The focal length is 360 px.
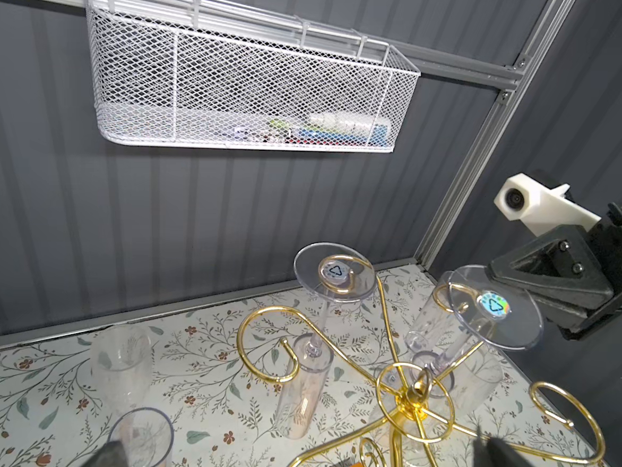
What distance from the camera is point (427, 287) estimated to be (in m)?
0.899

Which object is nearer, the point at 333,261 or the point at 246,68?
the point at 333,261

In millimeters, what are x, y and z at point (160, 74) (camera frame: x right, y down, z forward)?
(-144, -141, 346)

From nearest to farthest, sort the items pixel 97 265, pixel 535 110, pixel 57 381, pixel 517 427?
pixel 57 381 < pixel 97 265 < pixel 517 427 < pixel 535 110

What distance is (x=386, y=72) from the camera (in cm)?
46.7

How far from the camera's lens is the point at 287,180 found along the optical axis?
0.657 metres

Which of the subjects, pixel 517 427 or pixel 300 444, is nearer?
pixel 300 444

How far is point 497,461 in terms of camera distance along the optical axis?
0.081 metres

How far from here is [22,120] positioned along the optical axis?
0.415 meters

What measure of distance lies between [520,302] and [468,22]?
0.555 metres

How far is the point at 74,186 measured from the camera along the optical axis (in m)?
0.482

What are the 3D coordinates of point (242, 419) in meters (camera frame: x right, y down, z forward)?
(-0.105, 0.265, 0.525)

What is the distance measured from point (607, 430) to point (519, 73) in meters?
0.679

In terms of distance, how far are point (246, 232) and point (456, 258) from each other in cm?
57.8

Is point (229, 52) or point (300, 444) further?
point (300, 444)

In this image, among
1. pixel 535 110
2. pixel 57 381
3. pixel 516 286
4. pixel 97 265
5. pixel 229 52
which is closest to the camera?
pixel 516 286

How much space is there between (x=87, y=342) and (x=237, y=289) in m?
0.291

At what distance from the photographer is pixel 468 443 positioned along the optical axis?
0.591 metres

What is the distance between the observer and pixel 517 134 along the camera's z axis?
79.7 centimetres

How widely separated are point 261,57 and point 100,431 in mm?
492

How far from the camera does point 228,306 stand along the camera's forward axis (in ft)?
2.265

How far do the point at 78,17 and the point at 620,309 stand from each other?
1.863 feet

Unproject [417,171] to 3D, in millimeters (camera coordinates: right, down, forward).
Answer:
(240, -127, 820)
